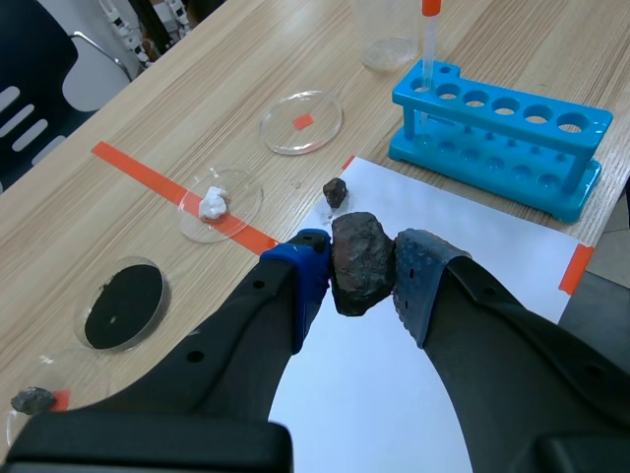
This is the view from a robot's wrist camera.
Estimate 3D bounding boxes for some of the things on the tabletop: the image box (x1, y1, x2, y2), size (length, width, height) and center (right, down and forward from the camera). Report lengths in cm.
blue test tube rack: [389, 61, 613, 224], [16.0, 8.0, 7.5], [14.8, -8.7, 31.1] cm

